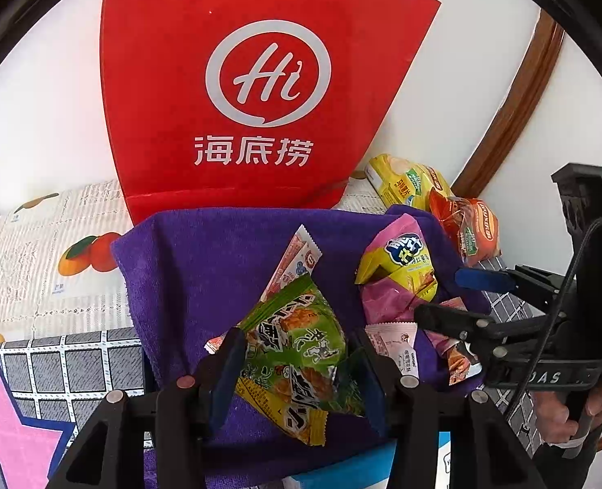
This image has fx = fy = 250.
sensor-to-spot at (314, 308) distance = 121 mm
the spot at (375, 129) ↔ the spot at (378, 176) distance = 160 mm
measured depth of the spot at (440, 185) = 369 mm
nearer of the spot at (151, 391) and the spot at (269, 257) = the spot at (151, 391)
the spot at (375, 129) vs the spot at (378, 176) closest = the spot at (375, 129)
